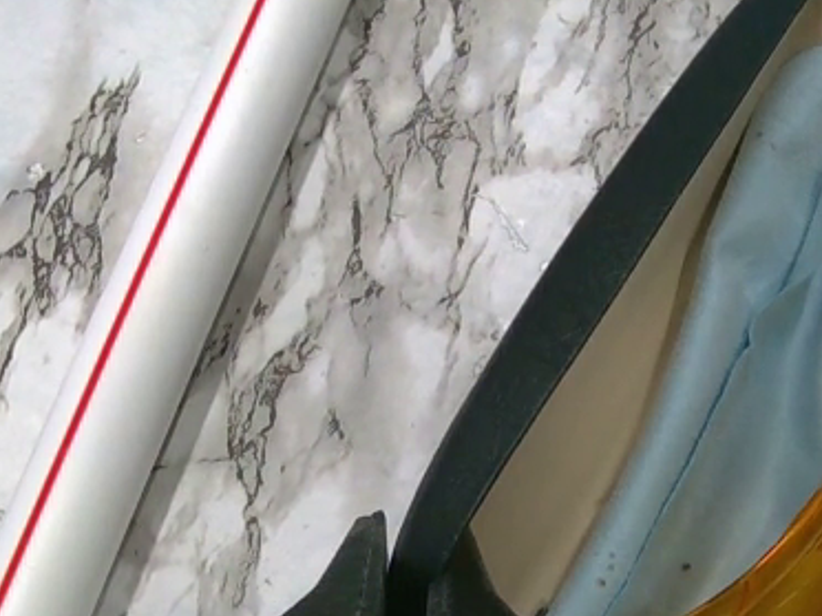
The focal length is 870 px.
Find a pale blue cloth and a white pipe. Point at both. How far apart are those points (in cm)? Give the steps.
Pale blue cloth: pixel (801, 268), depth ≈ 18.1 cm
White pipe: pixel (49, 559), depth ≈ 18.2 cm
Gap across the image ≈ 17.0 cm
Depth gap = 18.2 - 18.1 = 0.1 cm
Straight-line distance = √(gap across the image² + depth gap²) = √(17.0² + 0.1²) = 17.0 cm
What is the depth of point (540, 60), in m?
0.22
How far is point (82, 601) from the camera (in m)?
0.19
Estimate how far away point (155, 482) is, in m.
0.21
